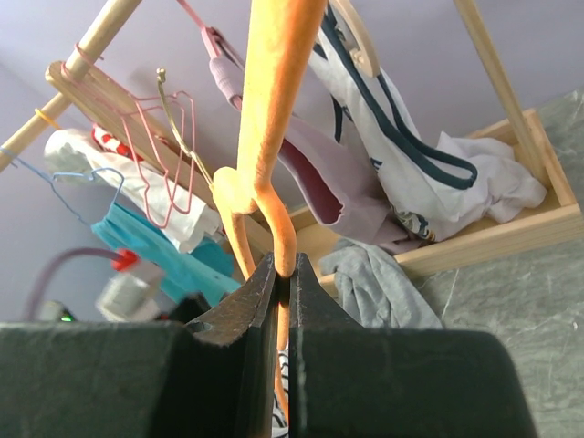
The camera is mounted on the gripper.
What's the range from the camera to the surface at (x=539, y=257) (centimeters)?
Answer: Maybe 48.2 centimeters.
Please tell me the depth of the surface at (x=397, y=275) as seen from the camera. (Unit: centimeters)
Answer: 55.3 centimeters or so.
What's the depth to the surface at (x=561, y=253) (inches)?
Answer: The camera is 18.4 inches from the surface at (x=561, y=253).
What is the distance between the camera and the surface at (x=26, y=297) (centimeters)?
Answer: That's 76.5 centimeters.
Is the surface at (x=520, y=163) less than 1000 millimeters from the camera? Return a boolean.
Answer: true
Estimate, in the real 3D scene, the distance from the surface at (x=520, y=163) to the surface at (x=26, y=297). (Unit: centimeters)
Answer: Straight line: 99.4 centimeters.
